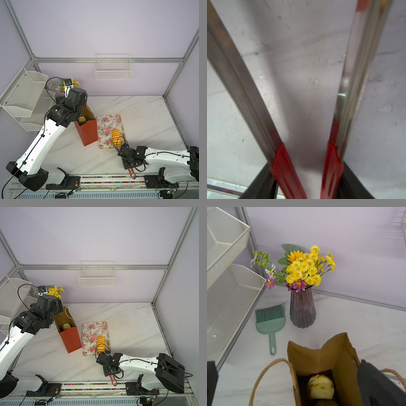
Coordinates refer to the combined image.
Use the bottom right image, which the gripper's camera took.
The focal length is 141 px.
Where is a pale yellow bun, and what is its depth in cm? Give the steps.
Pixel: (321, 386)
Opposite edges: (306, 386), (333, 387)
Size in the image = √((333 - 306)² + (387 - 386)²) = 27 px
True size ≈ 6.7 cm
Depth = focal length · true size / size in the image = 141 · 6.7 / 27 = 35.0 cm
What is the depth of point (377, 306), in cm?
57.5
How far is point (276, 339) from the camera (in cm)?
53.1
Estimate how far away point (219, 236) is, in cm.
39.6
